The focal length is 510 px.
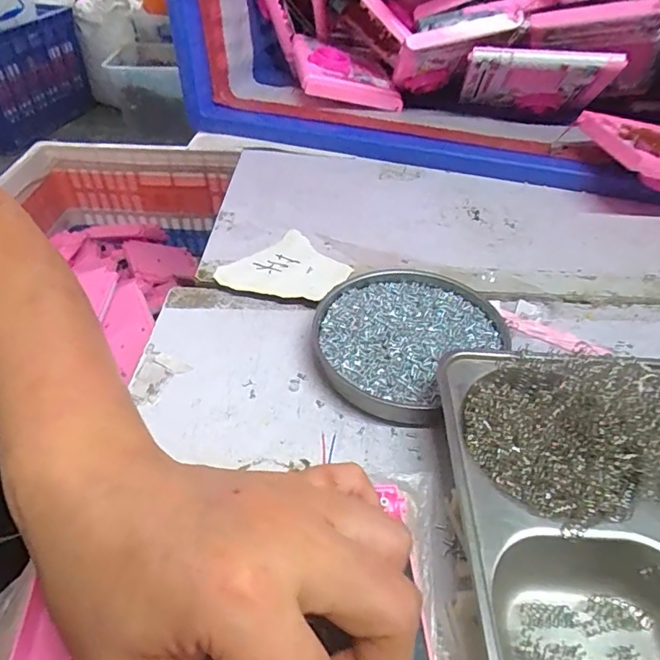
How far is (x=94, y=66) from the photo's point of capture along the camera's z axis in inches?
88.70

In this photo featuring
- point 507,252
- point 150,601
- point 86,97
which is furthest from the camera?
point 86,97

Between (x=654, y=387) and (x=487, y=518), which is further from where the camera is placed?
(x=654, y=387)

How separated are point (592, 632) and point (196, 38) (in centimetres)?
66.8

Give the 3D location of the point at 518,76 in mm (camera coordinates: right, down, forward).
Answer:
(220, -295, 593)

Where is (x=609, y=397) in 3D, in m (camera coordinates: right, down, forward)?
(0.155, 0.037, 0.282)

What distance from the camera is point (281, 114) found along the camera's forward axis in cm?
65.5

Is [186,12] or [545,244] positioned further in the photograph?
[186,12]

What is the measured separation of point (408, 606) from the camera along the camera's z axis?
15.5cm

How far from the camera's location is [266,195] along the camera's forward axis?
0.538m

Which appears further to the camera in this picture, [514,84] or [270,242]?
[514,84]

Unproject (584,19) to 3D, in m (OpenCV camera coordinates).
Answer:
(0.272, -0.332, 0.543)

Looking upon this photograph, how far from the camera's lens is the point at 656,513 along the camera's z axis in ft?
0.818

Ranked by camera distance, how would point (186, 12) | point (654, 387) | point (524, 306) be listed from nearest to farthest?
point (654, 387) → point (524, 306) → point (186, 12)

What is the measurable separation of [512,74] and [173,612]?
25.04 inches

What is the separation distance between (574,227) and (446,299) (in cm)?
19.4

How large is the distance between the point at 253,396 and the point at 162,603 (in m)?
0.207

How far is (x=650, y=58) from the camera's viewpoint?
1.917ft

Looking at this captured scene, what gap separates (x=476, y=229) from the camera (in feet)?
1.629

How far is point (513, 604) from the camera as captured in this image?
0.243 m

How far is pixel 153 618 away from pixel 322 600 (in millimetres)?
49

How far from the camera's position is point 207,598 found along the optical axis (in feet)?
0.460

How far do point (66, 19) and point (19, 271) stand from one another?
8.528 feet
